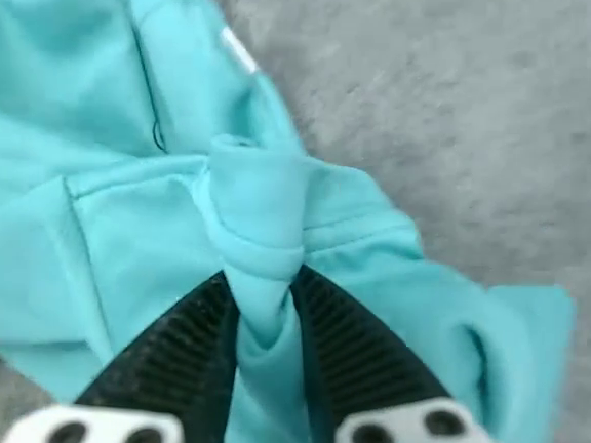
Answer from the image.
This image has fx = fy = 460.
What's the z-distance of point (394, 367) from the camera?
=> 0.093 m
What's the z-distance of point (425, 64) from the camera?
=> 0.161 m
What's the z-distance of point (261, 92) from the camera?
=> 0.151 m
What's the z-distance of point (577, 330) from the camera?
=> 0.185 m
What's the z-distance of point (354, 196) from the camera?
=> 0.152 m
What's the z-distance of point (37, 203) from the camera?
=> 0.159 m
